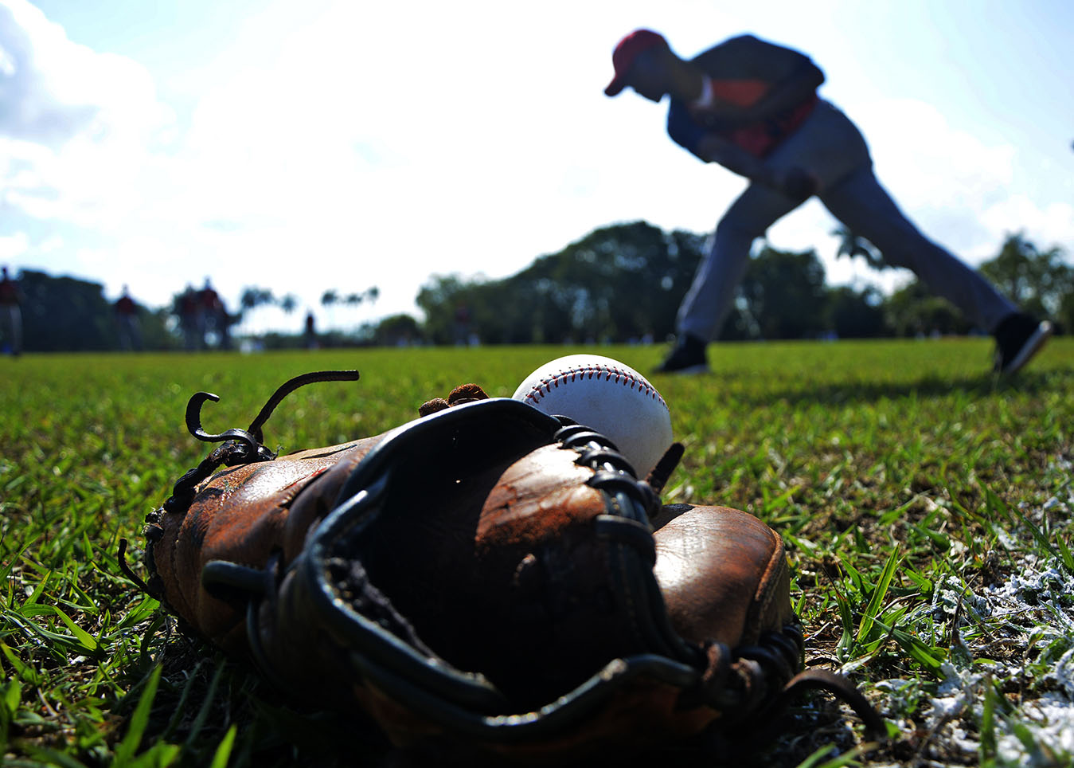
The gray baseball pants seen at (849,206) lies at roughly 2874 millimetres from the camera.
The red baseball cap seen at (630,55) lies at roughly 2896 millimetres from the camera.
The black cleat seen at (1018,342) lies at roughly 2822 millimetres from the camera.
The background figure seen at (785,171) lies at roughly 2831 millimetres from the camera.
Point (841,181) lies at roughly 2863 millimetres from the camera.
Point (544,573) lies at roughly 1026 millimetres from the camera.
